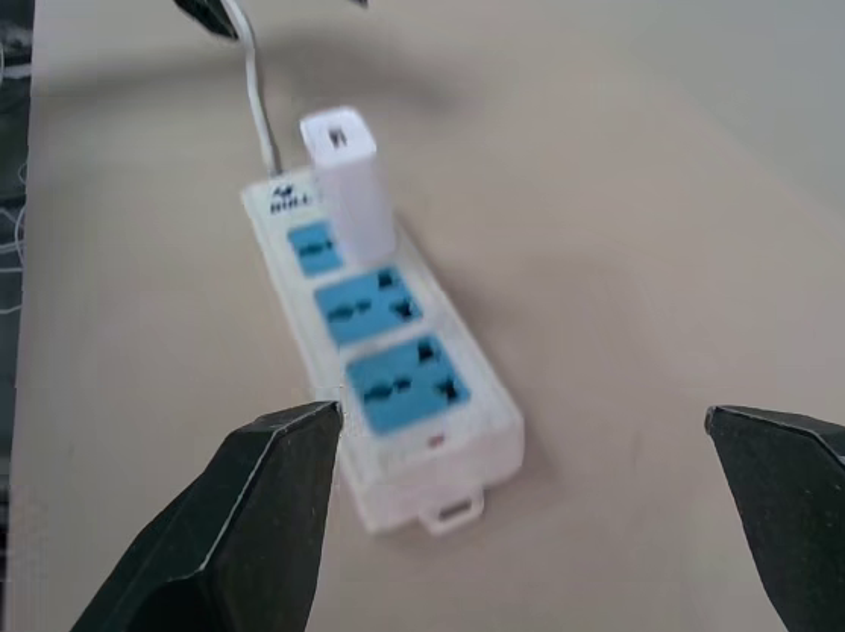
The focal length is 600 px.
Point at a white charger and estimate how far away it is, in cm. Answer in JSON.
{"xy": [339, 140], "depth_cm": 20.5}
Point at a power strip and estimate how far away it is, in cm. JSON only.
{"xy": [433, 423], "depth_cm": 18.2}
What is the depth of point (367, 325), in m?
0.208
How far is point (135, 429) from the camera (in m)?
0.204
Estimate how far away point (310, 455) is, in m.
0.087
